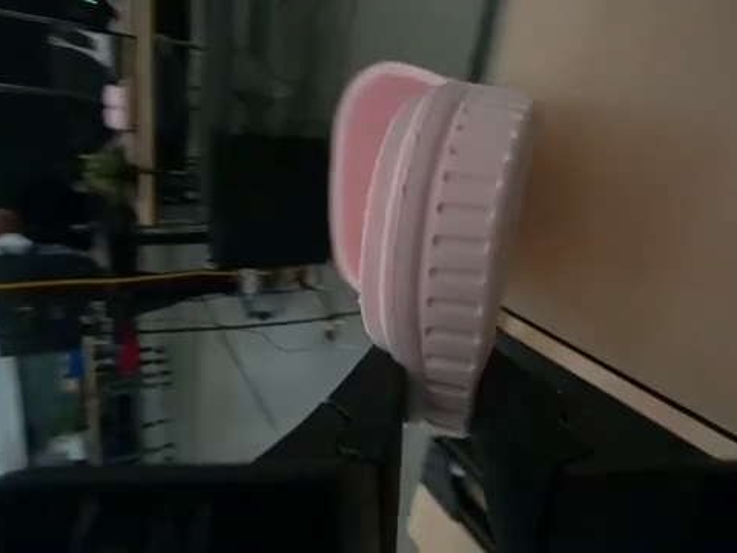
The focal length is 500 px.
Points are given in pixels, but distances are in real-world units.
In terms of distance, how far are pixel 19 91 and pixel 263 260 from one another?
2504 mm

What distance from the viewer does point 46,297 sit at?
9.266 feet

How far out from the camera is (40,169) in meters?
3.50

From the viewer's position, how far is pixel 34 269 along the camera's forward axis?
2805mm

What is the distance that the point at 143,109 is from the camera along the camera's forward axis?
7.519ft

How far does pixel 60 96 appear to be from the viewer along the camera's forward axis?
3644mm

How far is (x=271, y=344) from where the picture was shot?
3524 millimetres

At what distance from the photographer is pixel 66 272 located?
2.89 meters

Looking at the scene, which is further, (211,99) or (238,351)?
(238,351)

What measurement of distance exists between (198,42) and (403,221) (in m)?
3.11

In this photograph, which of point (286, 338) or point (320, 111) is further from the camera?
point (286, 338)

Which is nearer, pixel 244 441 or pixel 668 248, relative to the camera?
pixel 668 248

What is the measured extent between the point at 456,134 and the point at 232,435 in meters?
4.62

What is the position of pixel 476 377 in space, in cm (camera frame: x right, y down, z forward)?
(1.9, 1.8, 8.6)

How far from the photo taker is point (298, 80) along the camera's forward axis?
2.79m

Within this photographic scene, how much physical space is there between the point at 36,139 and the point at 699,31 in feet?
13.95

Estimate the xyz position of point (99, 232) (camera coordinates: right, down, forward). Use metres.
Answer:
(-1.544, -0.251, 2.904)

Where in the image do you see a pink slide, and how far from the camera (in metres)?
(424, 261), 0.082 metres
